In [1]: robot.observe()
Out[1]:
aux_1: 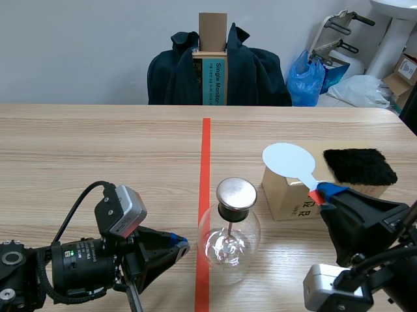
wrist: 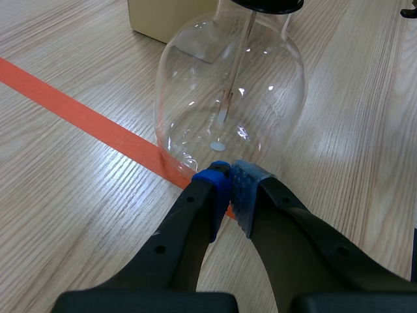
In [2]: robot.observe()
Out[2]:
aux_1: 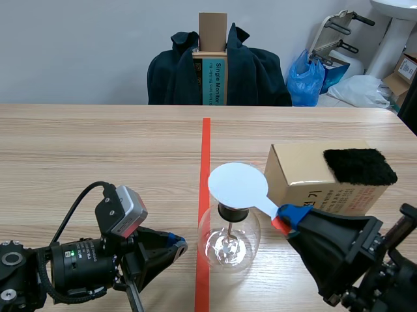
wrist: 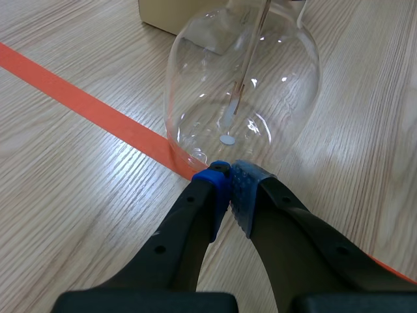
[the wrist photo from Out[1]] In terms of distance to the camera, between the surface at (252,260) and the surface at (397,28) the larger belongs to the surface at (397,28).
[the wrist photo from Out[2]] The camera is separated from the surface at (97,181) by 17.2 centimetres.
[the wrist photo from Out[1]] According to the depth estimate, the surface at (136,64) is 24.4 centimetres from the camera.
